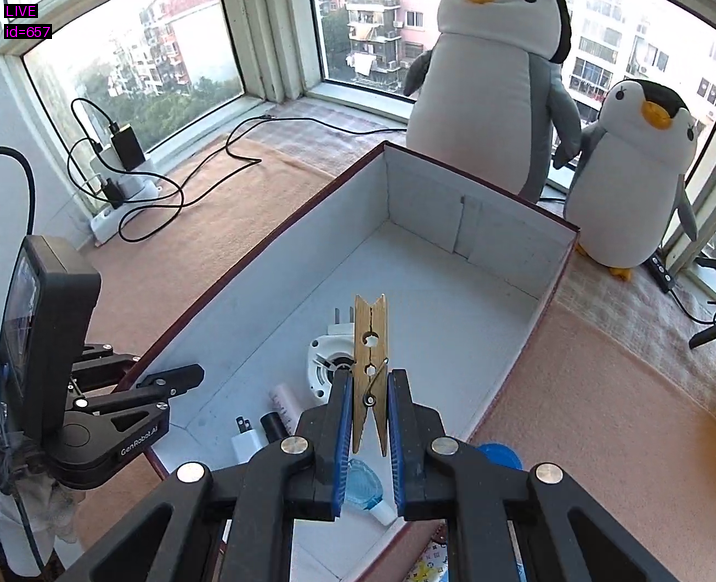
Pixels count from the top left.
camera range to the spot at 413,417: 3.4 inches
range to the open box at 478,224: 11.4 inches
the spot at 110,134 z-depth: 15.1 inches
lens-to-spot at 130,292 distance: 14.0 inches
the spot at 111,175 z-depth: 15.6 inches
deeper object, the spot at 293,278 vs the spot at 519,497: The spot at 293,278
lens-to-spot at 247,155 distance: 19.2 inches
